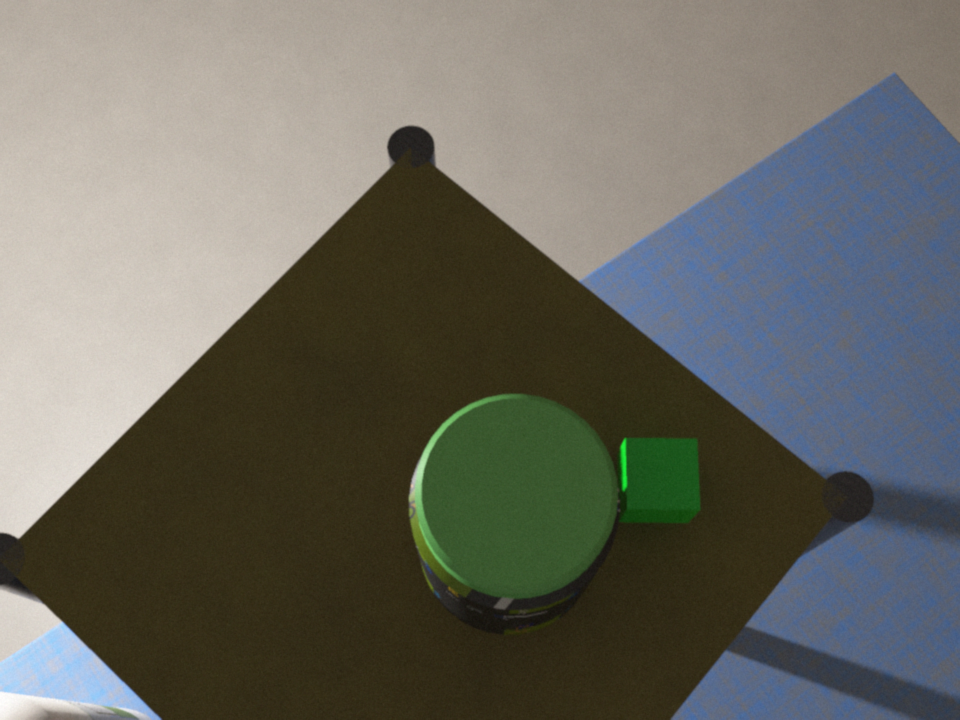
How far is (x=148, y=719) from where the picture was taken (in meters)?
0.84

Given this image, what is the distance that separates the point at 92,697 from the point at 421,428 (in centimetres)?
50.2

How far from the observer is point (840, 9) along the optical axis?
5.805 feet

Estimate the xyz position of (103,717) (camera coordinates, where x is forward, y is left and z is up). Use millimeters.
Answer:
(728, 226, -215)

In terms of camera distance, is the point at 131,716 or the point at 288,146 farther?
the point at 288,146

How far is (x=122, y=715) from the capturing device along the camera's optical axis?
781 mm

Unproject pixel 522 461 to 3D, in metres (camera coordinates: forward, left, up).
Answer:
(0.363, -0.013, -0.030)

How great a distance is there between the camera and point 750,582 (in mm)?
458

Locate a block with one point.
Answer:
[658, 480]

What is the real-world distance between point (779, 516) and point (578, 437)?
13.7 cm

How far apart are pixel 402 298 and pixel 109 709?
42.8 centimetres

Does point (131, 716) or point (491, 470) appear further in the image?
point (131, 716)

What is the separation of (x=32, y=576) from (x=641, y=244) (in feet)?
2.01

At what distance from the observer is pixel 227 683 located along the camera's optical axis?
0.45m

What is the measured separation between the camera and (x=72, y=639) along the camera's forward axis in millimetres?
868

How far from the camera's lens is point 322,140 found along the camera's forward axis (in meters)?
1.70

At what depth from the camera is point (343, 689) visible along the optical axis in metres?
0.45

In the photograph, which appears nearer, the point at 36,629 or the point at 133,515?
the point at 133,515
